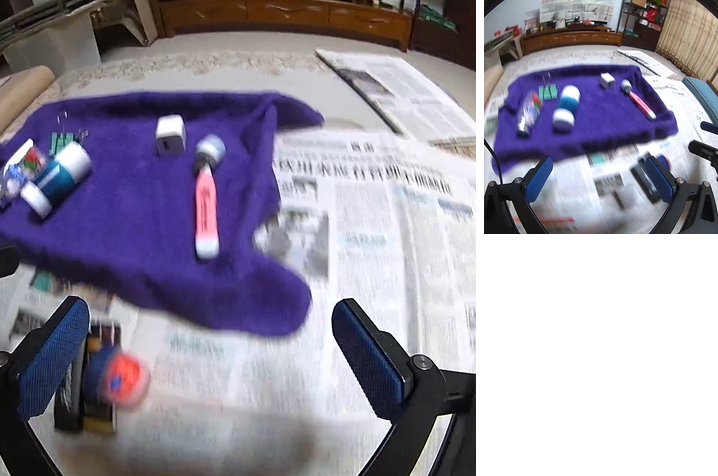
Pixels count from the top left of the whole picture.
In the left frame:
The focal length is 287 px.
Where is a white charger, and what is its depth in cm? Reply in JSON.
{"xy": [169, 137], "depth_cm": 25.6}
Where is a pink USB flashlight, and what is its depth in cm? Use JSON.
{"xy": [206, 211], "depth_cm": 21.1}
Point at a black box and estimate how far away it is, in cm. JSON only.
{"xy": [101, 415], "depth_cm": 13.5}
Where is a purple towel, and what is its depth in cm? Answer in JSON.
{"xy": [136, 235], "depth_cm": 22.0}
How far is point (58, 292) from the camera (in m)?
0.200
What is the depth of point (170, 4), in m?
1.567
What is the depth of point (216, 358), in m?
0.161
